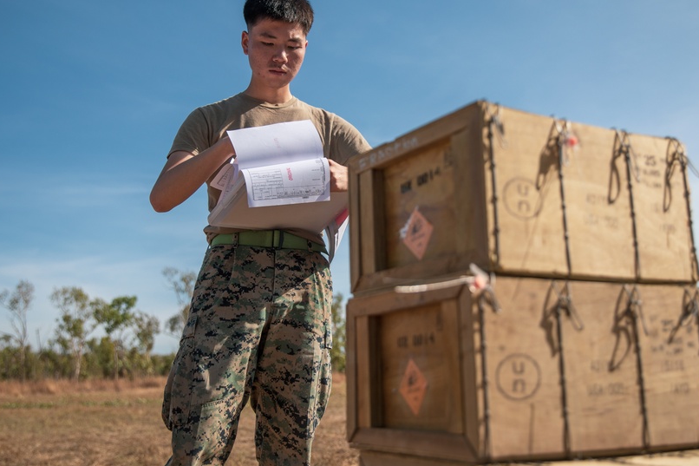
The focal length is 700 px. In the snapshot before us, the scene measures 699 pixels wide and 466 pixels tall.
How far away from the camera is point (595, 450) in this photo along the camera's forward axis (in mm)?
1943

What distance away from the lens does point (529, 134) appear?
2.03m

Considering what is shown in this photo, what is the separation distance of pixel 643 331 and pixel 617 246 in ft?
0.87

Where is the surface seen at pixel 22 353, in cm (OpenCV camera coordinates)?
(-1606, 591, 3518)

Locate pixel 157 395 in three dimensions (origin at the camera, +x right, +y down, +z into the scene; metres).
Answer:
(-5.39, 4.56, 19.99)

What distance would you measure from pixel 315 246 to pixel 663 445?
1570 millimetres

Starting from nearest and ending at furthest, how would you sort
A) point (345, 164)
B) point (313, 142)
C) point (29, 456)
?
point (313, 142), point (345, 164), point (29, 456)

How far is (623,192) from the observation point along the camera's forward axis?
7.11 ft

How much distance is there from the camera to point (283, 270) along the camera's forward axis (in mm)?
2911

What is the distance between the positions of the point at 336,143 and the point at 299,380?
3.53 ft

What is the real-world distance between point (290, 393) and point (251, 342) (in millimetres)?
279

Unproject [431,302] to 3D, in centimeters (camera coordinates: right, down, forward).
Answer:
(24, 20, 202)

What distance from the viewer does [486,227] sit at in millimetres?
1868

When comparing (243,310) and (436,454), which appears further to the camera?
(243,310)

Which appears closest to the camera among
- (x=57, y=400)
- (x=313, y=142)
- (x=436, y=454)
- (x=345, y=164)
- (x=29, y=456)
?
(x=436, y=454)

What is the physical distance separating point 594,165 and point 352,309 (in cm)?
91

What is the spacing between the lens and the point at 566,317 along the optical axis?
1.96m

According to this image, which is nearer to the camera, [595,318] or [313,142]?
[595,318]

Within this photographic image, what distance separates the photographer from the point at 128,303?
37.2 m

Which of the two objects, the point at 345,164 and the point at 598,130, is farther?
the point at 345,164

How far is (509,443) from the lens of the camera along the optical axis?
5.95 feet

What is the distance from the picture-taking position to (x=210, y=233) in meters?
3.03

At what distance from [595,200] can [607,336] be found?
409 millimetres
